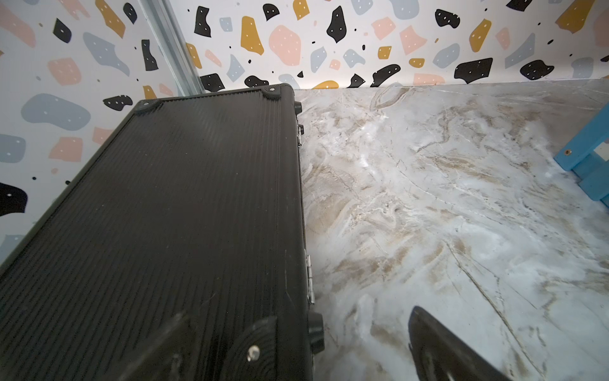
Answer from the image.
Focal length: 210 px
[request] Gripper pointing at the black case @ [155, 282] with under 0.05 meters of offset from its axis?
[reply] No
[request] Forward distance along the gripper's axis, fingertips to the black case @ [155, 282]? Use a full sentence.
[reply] The axial distance from the jaws to the black case @ [155, 282] is 1.0 inches.
